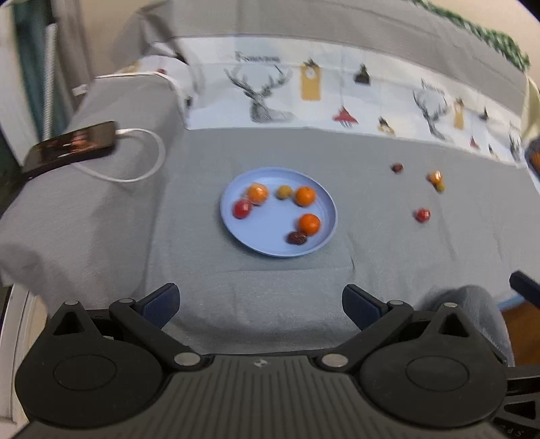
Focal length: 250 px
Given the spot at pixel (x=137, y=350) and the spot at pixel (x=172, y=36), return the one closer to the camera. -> The spot at pixel (x=137, y=350).
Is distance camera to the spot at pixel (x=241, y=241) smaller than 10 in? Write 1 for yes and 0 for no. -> 0
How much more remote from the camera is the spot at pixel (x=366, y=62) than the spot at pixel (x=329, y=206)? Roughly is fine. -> Approx. 6 in.
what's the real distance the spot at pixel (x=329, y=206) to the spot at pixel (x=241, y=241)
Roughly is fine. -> Approx. 7 in.
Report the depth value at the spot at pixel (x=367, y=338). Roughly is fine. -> Approx. 3 in.
